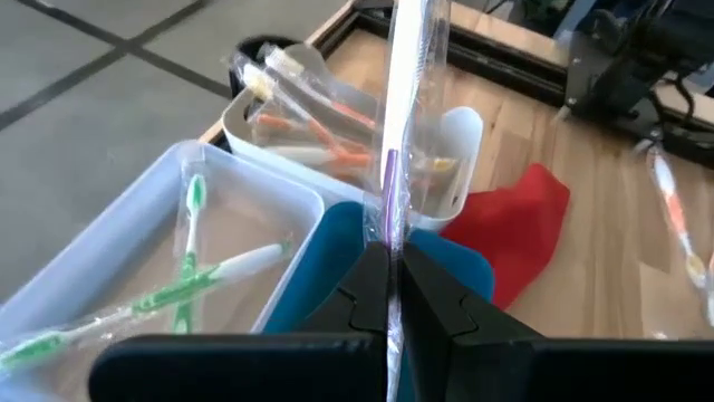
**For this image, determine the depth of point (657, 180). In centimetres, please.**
42.6 centimetres

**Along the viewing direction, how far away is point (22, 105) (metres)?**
1.426 metres

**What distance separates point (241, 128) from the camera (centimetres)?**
28.4 centimetres

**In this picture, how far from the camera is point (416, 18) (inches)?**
3.8 inches

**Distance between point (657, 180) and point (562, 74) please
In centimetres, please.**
18.4 centimetres

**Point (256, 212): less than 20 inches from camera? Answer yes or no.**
Yes

